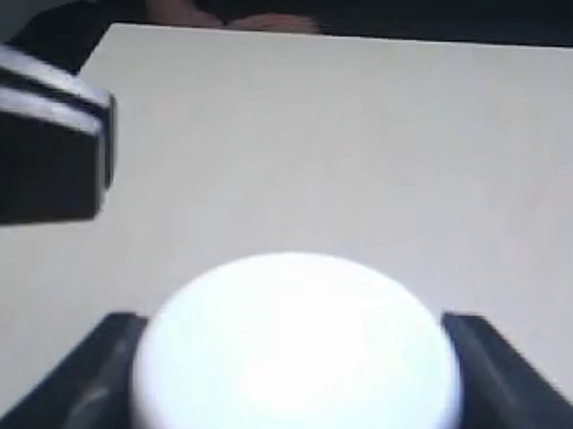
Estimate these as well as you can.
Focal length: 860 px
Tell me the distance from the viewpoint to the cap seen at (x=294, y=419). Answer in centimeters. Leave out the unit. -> 8.8
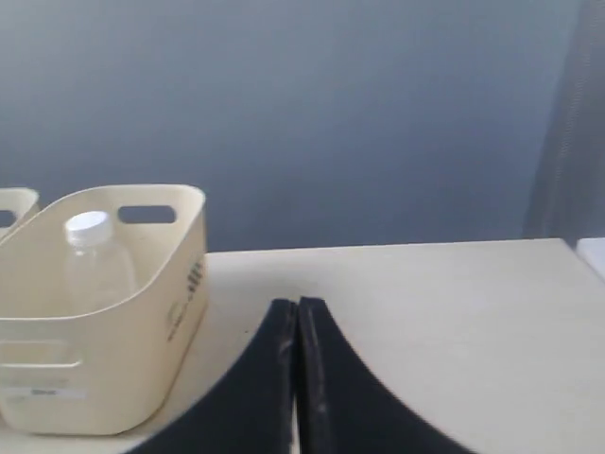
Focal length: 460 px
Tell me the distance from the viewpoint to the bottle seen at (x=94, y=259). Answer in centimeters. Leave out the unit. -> 51.0
